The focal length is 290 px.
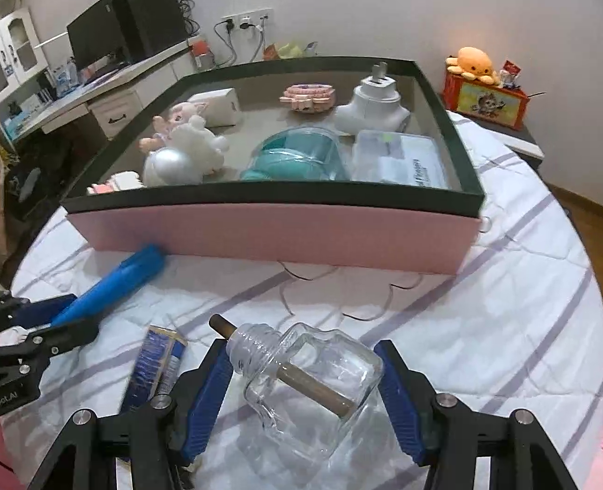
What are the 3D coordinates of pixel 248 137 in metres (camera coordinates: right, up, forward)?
(-0.043, 0.088, 0.219)

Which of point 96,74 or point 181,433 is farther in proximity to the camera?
point 96,74

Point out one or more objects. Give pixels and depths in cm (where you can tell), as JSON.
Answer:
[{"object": "clear glass bottle", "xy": [307, 387]}, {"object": "dark blue carton", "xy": [157, 362], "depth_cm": 10.2}]

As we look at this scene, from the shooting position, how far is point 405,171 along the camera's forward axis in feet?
0.441

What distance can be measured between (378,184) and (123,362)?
0.140m

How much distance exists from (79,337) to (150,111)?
19.4 centimetres

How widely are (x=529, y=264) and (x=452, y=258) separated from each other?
57 mm

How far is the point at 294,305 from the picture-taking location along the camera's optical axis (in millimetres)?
124

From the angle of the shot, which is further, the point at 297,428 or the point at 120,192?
the point at 120,192

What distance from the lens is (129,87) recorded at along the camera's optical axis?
2.147 feet

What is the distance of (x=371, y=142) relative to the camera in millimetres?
151

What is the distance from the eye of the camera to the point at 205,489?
0.075 metres

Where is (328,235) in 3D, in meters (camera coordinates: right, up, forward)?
(0.011, 0.004, 0.121)

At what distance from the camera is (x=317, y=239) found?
4.87 inches

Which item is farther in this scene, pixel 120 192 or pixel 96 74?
pixel 96 74

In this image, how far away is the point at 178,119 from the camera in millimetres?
203

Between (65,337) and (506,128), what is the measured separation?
1.070m

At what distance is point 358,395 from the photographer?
86 millimetres
